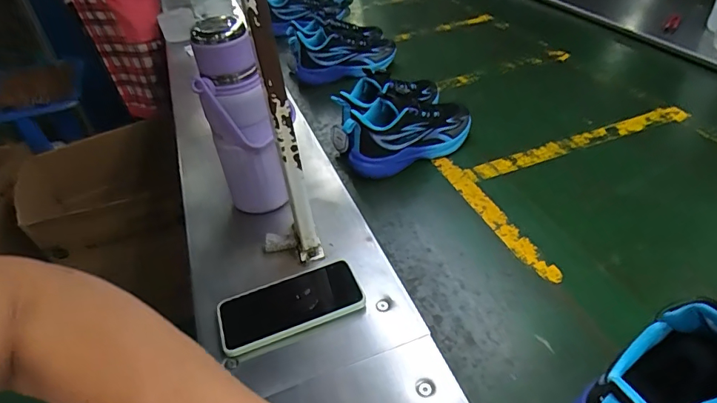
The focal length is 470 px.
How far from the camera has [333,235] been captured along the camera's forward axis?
2.069 feet

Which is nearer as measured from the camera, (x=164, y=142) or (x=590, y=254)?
(x=590, y=254)

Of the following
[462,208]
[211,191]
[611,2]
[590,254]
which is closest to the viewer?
[590,254]

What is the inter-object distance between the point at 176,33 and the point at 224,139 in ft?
2.901

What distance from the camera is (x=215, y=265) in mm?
630

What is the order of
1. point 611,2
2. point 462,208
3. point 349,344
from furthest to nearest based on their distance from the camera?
1. point 611,2
2. point 462,208
3. point 349,344

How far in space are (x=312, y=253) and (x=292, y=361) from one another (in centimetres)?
15.0

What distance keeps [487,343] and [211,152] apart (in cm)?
54.7

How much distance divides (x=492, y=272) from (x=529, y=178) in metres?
0.225

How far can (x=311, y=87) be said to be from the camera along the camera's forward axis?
3.415 feet

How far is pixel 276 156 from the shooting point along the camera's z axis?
61.8cm

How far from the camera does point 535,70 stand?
102.8 cm

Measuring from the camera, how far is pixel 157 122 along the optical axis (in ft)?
4.109

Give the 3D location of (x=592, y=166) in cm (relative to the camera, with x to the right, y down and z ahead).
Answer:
(36.0, -5.4, 71.9)

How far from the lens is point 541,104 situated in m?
1.082

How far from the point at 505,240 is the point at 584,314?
13.7 centimetres

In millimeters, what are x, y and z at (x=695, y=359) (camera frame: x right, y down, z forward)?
(279, 131, 387)

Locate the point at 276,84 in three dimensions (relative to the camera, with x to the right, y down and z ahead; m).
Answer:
(-0.080, -0.115, 0.459)

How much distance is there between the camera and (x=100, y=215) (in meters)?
1.111

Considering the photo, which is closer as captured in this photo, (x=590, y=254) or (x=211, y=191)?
(x=590, y=254)

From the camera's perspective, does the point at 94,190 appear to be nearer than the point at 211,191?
No

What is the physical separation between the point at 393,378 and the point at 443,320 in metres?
0.101

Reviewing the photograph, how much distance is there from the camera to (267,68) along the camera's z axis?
450 millimetres
